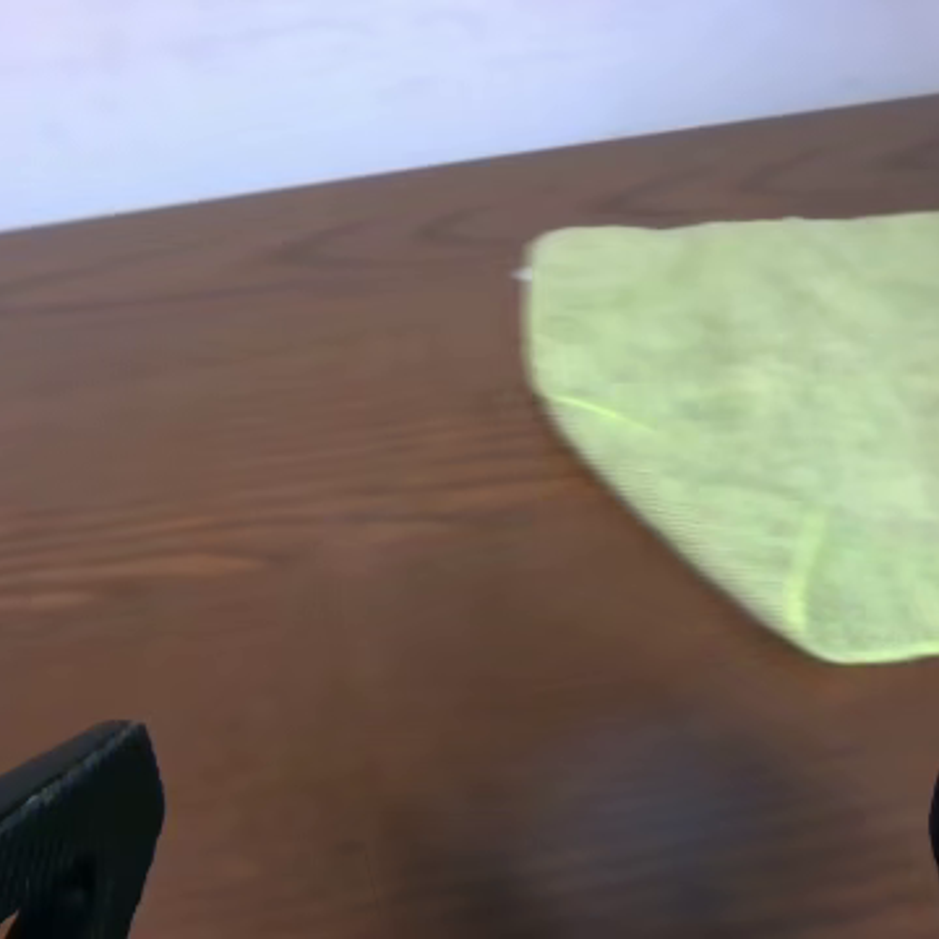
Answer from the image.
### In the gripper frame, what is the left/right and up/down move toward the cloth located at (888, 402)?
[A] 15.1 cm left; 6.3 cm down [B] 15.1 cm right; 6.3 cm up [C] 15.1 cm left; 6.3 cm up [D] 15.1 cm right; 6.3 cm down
[D]

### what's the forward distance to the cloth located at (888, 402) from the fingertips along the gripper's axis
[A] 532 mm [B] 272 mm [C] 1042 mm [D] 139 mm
[B]

